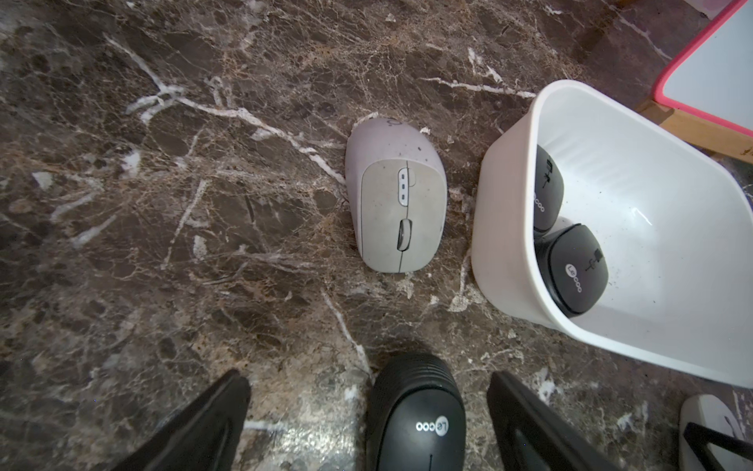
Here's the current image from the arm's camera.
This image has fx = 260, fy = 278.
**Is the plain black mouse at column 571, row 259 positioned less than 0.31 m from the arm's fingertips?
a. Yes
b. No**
a

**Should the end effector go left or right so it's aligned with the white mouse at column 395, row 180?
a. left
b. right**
b

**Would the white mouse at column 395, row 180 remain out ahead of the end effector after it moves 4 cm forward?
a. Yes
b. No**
a

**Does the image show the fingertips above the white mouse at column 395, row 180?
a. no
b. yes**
a

